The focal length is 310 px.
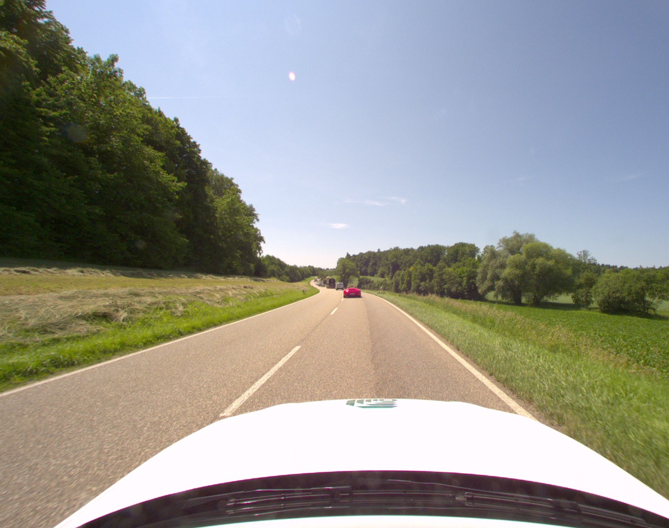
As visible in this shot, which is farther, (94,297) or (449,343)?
(94,297)

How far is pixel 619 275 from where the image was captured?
70.2m

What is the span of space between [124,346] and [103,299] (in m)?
5.15

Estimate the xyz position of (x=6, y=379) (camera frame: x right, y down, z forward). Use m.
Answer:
(-5.37, 1.91, 5.74)

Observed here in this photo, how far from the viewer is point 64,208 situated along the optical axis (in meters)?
22.4

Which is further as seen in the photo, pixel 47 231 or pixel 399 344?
pixel 47 231

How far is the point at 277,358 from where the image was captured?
6490 mm

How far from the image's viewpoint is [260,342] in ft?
27.6

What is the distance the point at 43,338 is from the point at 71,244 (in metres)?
20.3

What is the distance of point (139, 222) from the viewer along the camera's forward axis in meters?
30.5

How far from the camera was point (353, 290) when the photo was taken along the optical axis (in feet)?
104

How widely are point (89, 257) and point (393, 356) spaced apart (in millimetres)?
27705

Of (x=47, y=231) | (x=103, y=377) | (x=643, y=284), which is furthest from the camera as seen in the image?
(x=643, y=284)

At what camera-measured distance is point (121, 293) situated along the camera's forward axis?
13.7 meters

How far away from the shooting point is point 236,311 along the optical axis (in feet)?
53.7

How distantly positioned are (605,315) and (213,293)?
80.7 meters

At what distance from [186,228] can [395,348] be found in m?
42.4

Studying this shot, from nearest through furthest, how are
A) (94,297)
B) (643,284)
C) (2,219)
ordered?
(94,297)
(2,219)
(643,284)

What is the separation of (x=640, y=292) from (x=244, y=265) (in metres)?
90.7

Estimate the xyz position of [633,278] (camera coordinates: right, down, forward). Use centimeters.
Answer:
(6825, 310, 6462)

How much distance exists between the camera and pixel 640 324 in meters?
46.8

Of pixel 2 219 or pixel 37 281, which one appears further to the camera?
pixel 2 219

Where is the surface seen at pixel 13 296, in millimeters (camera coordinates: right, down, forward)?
(-9070, 950, 9989)
